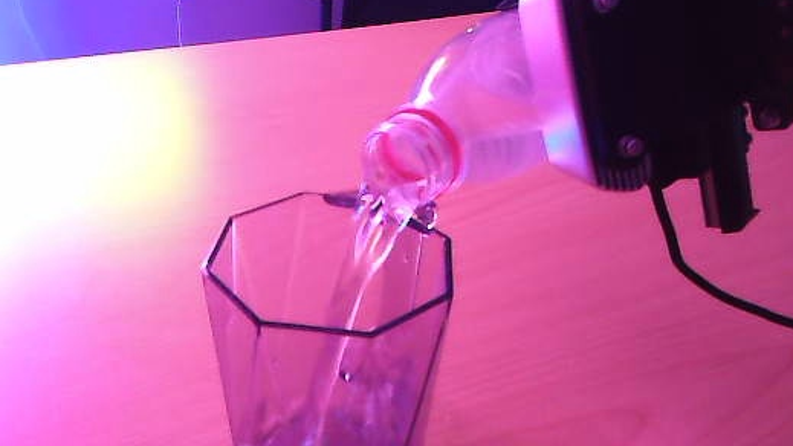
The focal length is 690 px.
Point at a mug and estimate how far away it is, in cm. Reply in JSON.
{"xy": [326, 356], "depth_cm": 19.7}
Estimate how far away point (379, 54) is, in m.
0.728
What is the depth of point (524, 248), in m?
0.416
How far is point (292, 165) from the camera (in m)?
0.502
